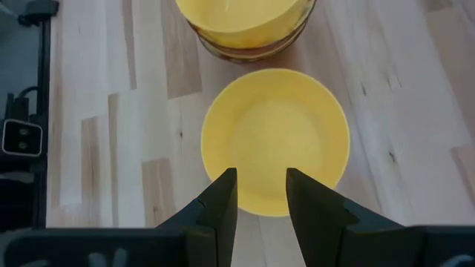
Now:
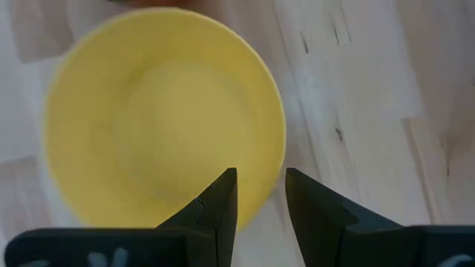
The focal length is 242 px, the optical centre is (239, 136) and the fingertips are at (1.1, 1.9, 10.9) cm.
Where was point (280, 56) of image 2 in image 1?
[345, 98]
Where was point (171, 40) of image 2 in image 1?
[276, 87]
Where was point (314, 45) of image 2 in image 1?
[371, 90]
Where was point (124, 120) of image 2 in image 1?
[237, 135]
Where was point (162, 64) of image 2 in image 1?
[266, 101]
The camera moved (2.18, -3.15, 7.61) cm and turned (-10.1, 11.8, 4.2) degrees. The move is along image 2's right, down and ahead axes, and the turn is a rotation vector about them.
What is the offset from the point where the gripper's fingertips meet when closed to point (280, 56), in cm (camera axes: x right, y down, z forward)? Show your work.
Match in image 1: (345, 98)
Lens distortion: small
With the camera's turn undone = (345, 98) rotated by (10.1, -11.8, -4.2) degrees = (289, 51)
Parallax in x = 289 - 280 = 9 px, too small to triangulate
Depth by eye ≈ 19.4 cm
Right of the camera = (x - centre x) * depth / focal length = (280 - 239) * 19.4 / 242 = 3.3 cm
Down from the camera = (y - centre y) * depth / focal length = (56 - 136) * 19.4 / 242 = -6.4 cm
From the fingertips = (right, down, depth) - fingertips = (3.3, -6.4, 19.4) - (1.1, 1.9, 10.9) = (2.2, -8.3, 8.5) cm
Would the fingertips close on that exact spot? no
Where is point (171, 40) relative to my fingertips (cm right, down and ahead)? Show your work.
Match in image 1: (276, 87)
Lens distortion: small
With the camera's turn undone = (276, 87) rotated by (10.1, -11.8, -4.2) degrees = (221, 40)
Parallax in x = 221 - 171 = 50 px
Pixels from centre = 221 - 239 = -18 px
Depth = (focal length * move right - pixels from centre * move ahead) / parallax = (242 * 2.18 - (-18) * 7.61) / 50 = (527.56 - (-136.98)) / 50 = 664.54 / 50 = 13.3 cm
Right of the camera = (x - centre x) * depth / focal length = (171 - 239) * 13.3 / 242 = -3.7 cm
Down from the camera = (y - centre y) * depth / focal length = (40 - 136) * 13.3 / 242 = -5.3 cm
From the fingertips = (right, down, depth) - fingertips = (-3.7, -5.3, 13.3) - (1.1, 1.9, 10.9) = (-4.8, -7.2, 2.4) cm
Would the fingertips close on that exact spot? no
